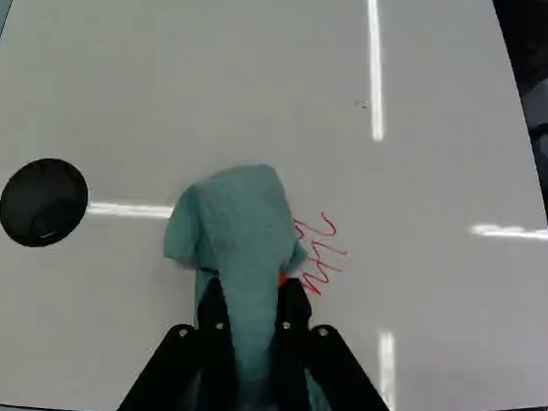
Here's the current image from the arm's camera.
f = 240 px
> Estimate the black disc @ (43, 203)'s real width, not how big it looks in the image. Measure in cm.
Just about 8.1 cm.
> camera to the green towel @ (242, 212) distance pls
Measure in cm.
About 17.2 cm from the camera.
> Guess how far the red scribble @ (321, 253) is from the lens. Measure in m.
Around 0.209 m.
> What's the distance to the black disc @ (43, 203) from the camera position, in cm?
The black disc @ (43, 203) sits about 20.8 cm away.
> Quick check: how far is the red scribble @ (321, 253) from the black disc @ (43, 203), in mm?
I'd say 251 mm.
